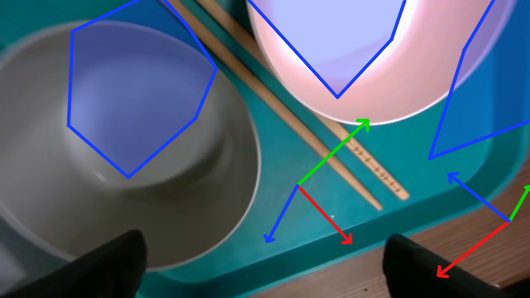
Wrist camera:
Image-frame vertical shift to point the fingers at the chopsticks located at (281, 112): Up
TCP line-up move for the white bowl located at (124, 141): 8.5 centimetres to the left, then 0.5 centimetres up
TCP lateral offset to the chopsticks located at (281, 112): 1.1 centimetres to the right
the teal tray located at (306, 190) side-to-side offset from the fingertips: 3.0 centimetres to the right
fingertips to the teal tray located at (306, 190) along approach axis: 9.1 centimetres
